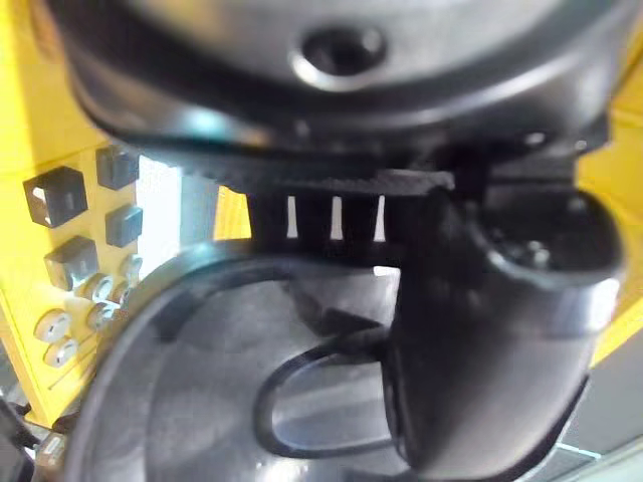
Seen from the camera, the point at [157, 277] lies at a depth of 79 mm.
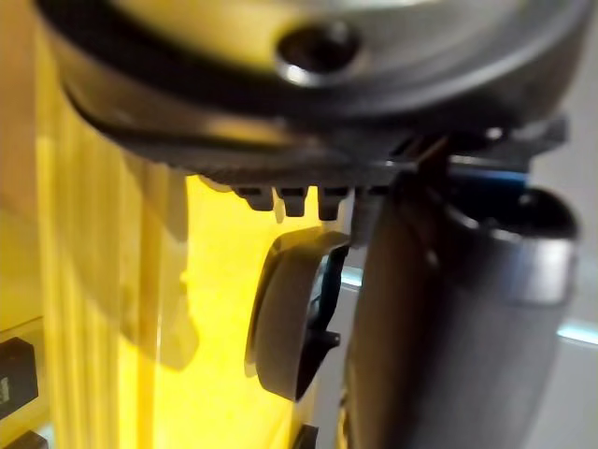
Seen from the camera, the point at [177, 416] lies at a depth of 143 mm.
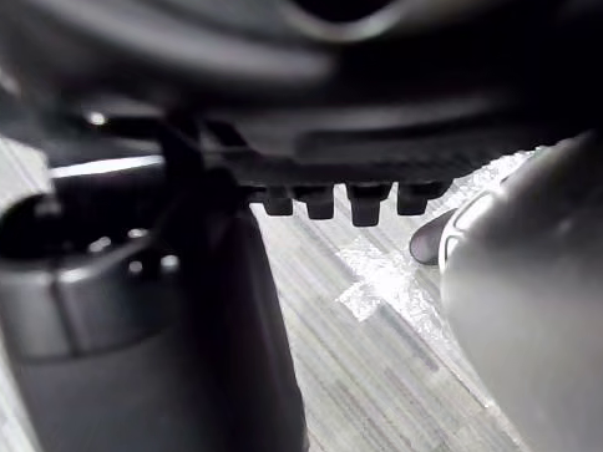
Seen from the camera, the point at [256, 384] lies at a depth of 63 mm.
